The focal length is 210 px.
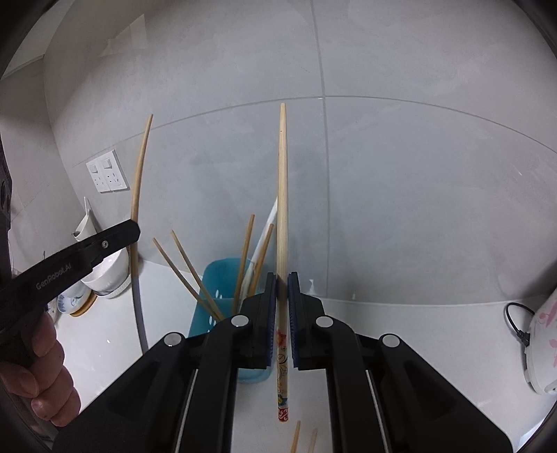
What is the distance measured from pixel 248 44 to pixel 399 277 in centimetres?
37.1

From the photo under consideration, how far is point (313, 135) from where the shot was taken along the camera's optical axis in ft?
0.682

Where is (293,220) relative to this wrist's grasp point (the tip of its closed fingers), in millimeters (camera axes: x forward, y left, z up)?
(157, -12, 46)

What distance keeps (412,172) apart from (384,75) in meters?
0.108

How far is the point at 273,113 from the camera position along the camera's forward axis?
20.3 cm

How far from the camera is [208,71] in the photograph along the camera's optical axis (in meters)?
0.183

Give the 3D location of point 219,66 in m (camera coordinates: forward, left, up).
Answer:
(0.178, 0.070, 0.176)

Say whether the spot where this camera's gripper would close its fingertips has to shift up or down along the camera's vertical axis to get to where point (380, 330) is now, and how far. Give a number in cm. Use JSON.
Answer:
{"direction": "down", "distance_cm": 14.1}

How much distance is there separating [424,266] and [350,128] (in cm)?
23.1

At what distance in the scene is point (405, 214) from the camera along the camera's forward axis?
0.762 ft

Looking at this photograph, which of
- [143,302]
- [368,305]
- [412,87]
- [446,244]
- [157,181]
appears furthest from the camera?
[143,302]

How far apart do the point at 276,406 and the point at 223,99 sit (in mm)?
417

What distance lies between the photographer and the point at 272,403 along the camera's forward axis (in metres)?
0.242

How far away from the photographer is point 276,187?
0.262 metres

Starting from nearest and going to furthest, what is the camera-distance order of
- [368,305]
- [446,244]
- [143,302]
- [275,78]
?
[275,78] < [446,244] < [368,305] < [143,302]

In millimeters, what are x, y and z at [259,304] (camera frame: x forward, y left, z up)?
(94, 12, -36)

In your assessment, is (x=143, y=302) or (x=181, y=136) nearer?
(x=181, y=136)

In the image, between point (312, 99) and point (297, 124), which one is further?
point (297, 124)

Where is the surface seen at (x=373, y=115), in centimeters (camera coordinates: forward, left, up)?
(17.6, -8.7, 11.0)

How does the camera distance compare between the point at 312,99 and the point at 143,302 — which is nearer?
the point at 312,99

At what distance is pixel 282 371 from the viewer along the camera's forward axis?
112 mm

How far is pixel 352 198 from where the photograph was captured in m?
0.242

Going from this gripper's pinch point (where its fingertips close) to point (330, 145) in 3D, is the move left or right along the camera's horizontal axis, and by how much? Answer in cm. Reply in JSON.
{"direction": "right", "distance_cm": 4.7}

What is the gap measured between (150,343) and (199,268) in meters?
0.205

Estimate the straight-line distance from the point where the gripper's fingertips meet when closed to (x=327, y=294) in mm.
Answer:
268

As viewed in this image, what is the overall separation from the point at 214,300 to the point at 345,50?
32.7cm

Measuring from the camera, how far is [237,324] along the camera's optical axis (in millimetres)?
76
